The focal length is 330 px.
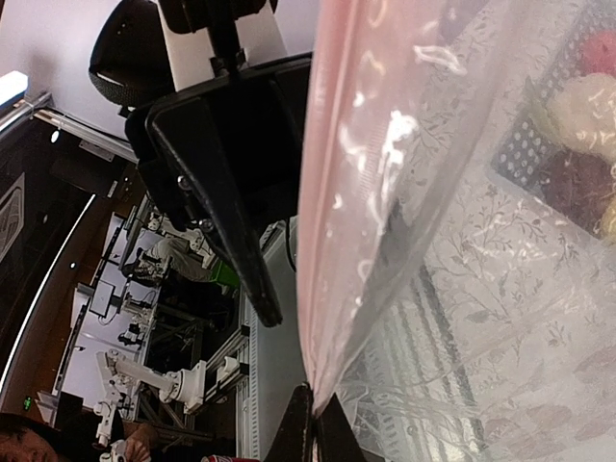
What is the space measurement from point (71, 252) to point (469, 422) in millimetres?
4852

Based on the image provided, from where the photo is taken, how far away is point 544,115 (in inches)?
9.32

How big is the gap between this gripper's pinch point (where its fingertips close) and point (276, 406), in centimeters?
57.5

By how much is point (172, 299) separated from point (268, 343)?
3.177 m

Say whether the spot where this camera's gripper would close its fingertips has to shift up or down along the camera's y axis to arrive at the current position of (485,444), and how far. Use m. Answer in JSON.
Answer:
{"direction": "down", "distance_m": 0.161}

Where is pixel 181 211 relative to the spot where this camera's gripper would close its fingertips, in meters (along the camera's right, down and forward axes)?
(-0.063, -0.061, 0.056)

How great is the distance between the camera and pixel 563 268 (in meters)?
0.255

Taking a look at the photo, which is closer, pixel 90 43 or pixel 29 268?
pixel 90 43

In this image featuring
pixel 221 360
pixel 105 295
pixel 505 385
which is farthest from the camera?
pixel 105 295

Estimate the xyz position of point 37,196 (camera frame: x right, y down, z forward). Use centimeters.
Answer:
(-335.6, -39.8, 305.9)

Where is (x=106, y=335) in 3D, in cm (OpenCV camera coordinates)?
(-224.9, 117.5, 302.3)

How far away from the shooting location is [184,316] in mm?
3406

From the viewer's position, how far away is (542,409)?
21.6cm

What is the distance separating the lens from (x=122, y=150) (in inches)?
27.15

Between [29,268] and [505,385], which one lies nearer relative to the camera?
[505,385]

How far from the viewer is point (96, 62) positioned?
0.465ft

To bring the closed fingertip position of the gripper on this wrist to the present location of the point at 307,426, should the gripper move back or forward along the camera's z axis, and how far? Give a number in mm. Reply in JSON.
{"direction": "back", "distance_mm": 23}

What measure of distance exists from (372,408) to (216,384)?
2.058ft

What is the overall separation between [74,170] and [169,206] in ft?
2.926

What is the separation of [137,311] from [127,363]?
2617 millimetres

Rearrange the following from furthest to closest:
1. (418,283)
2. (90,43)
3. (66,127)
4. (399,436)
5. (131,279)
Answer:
(131,279) > (66,127) > (90,43) > (418,283) > (399,436)

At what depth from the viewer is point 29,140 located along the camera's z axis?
2.598 meters

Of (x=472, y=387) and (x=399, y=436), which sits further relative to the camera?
(x=399, y=436)

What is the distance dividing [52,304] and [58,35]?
13.524 feet

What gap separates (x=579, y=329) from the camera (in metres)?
0.218

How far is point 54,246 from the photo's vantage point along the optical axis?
356.9 cm

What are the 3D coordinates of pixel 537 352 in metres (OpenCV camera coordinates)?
(0.218, 0.118, 0.247)
